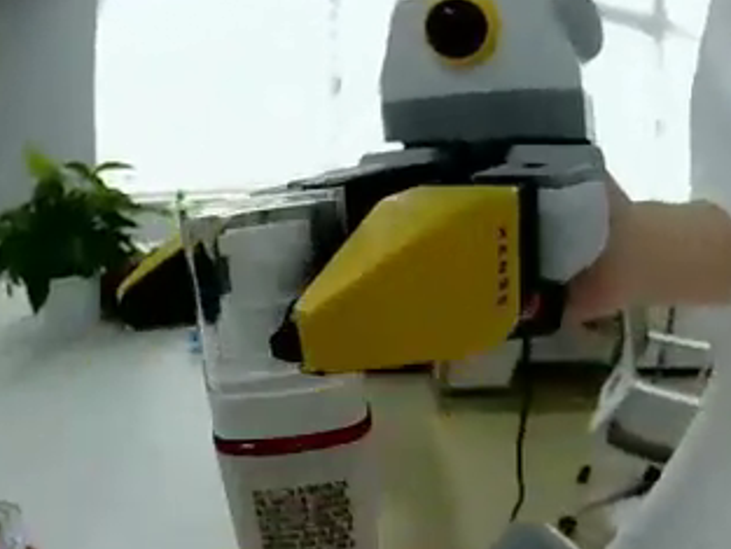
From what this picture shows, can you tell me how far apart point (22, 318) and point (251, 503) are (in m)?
1.19

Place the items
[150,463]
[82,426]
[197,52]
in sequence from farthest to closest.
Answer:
[197,52] → [82,426] → [150,463]

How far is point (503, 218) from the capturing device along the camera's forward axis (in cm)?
8.0

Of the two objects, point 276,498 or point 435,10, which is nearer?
point 276,498

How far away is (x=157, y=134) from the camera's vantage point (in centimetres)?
211.1

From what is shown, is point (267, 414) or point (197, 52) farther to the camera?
point (197, 52)

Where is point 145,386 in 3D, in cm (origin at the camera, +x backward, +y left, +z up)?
(-69.1, 33.5, -16.7)

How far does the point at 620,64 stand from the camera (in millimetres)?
2161

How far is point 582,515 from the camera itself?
1397mm

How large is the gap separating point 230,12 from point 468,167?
230.0cm

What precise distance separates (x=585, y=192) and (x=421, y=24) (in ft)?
0.31

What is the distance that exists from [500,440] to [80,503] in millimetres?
1726

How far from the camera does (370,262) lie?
0.06 metres

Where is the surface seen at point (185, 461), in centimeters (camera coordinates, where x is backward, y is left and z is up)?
(-51.9, 20.8, -21.5)

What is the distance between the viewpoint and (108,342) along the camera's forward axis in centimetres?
85.2

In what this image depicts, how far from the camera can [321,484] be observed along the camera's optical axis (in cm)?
7.8

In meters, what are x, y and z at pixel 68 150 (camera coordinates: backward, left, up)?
(-2.035, 1.396, 0.653)

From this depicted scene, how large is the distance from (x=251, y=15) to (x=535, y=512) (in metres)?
2.33

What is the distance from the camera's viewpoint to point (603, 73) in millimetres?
2172

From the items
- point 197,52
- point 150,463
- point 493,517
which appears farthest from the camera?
point 197,52

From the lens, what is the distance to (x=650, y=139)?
226.3 centimetres

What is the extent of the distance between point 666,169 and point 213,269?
285.5 centimetres

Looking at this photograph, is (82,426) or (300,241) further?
(82,426)
